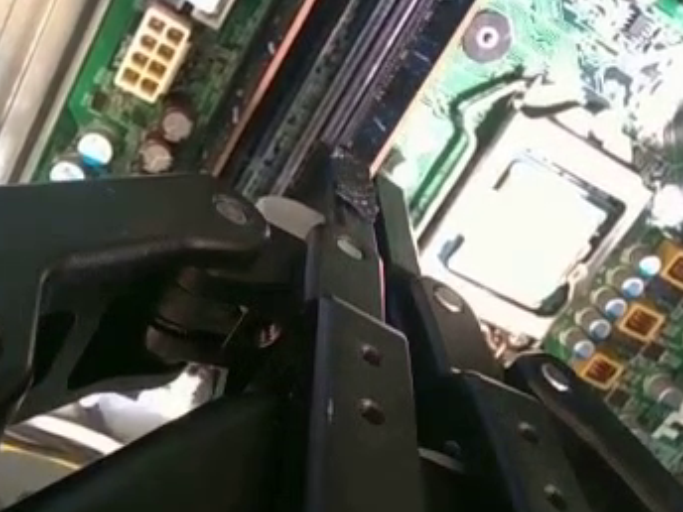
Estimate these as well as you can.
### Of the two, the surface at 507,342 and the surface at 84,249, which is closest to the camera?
surface at 84,249

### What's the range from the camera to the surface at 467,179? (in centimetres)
19.9

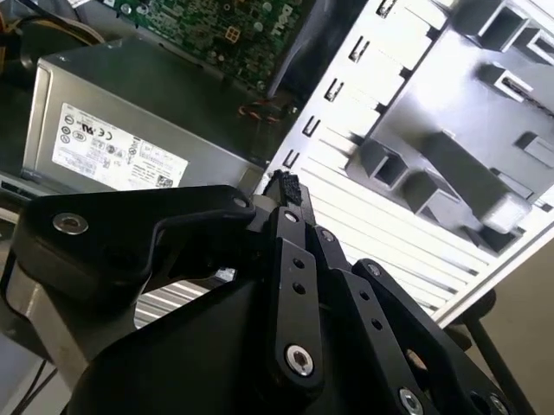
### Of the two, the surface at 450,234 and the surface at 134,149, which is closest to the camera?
surface at 134,149

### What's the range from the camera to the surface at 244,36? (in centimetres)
30.6

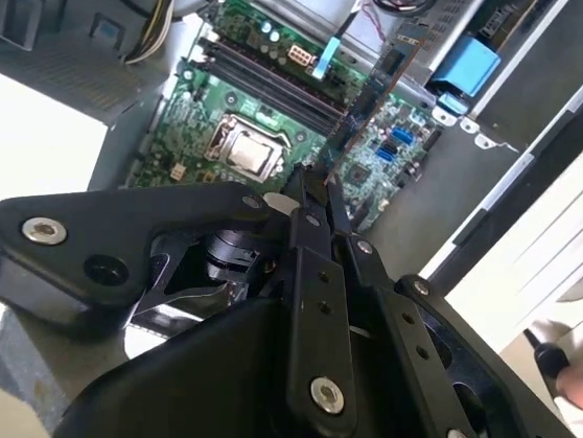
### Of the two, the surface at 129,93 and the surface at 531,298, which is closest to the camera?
surface at 129,93

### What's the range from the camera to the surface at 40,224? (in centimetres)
7.0

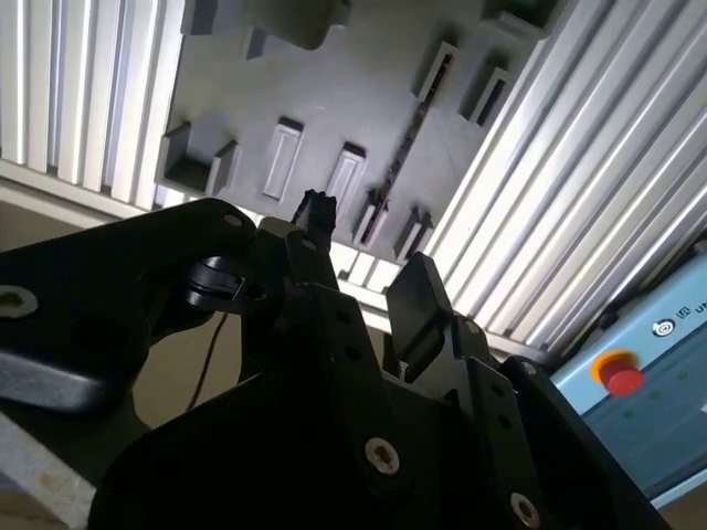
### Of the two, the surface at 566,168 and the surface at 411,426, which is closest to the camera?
surface at 411,426

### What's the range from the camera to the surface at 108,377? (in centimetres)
6.1

